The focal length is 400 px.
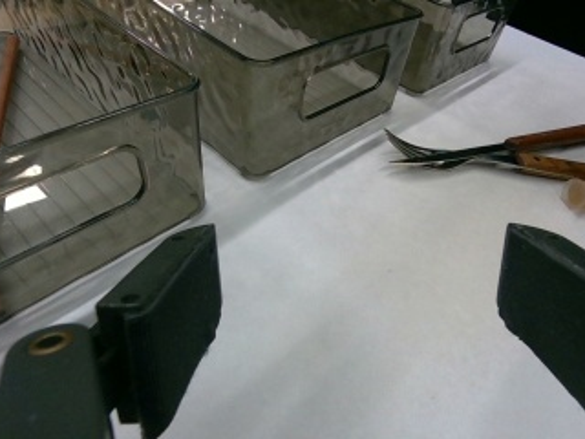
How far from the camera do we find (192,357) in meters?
0.08

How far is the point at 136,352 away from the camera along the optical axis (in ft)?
0.22

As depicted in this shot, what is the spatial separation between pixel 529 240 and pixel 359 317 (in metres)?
0.12

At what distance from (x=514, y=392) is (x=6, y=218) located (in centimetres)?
25.5

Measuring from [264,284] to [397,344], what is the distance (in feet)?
0.23

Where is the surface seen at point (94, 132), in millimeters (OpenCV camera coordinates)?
(-71, -32, 151)

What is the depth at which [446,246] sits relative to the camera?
0.23 meters

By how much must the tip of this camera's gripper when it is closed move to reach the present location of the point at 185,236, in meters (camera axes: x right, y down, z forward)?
(-0.044, -0.004, -0.019)

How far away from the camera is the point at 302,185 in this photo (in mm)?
250

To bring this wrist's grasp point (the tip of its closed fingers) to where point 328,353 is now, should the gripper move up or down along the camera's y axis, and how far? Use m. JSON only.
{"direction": "down", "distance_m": 0.052}

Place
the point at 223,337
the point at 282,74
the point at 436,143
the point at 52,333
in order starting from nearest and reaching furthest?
the point at 52,333
the point at 223,337
the point at 282,74
the point at 436,143

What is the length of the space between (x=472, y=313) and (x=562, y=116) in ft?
0.86

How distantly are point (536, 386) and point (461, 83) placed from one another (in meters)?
0.29

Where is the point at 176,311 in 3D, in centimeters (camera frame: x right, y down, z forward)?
(-2.1, 1.7, 7.6)

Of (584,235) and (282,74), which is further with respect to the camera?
(584,235)

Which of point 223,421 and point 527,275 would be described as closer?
point 527,275

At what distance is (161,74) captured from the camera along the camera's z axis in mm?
193

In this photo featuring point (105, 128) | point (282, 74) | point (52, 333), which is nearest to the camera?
point (52, 333)

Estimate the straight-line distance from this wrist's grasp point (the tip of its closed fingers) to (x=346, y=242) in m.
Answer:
0.11

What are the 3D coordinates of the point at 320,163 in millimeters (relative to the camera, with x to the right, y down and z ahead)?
(20, -37, 266)

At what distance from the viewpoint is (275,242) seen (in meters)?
0.22

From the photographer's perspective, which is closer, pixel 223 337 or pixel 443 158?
pixel 223 337

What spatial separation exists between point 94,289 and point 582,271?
188mm

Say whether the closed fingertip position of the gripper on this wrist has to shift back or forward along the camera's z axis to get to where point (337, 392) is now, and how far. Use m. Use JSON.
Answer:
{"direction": "forward", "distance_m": 0.052}

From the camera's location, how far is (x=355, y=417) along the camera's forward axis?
15.8cm

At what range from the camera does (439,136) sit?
30.4 cm

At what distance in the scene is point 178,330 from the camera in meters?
0.08
